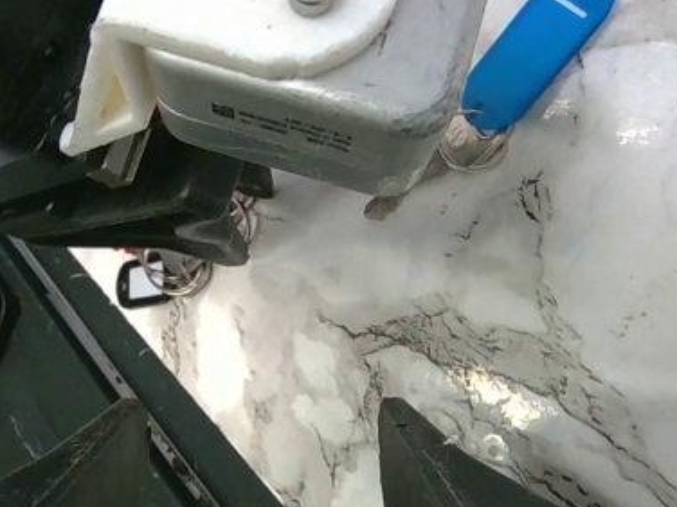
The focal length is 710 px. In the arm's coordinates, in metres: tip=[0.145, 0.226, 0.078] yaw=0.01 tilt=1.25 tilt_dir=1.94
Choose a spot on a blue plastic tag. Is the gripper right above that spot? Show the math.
Blue plastic tag: at (569, 4)
Where the gripper would land: (445, 430)
Gap right in the picture ~ 0.050 m
Gap up in the picture ~ 0.104 m
Picture right, in the arm's axes = (cos(yaw), sin(yaw)) = (cos(0.01), sin(0.01)) = (1.000, 0.010)
Picture up, in the arm's axes = (-sin(yaw), cos(yaw)) = (-0.010, 1.000)
Move = gap right * picture right + gap up * picture up = 0.050 * (1.000, 0.010) + 0.104 * (-0.010, 1.000) = (0.049, 0.104) m
Target = tip + move = (0.145, 0.226) + (0.049, 0.104) = (0.194, 0.330) m
Length of the move = sqrt(0.049**2 + 0.104**2) = 0.115 m
Lined up (within 0.02 m)? 0.115 >= 0.02, so no
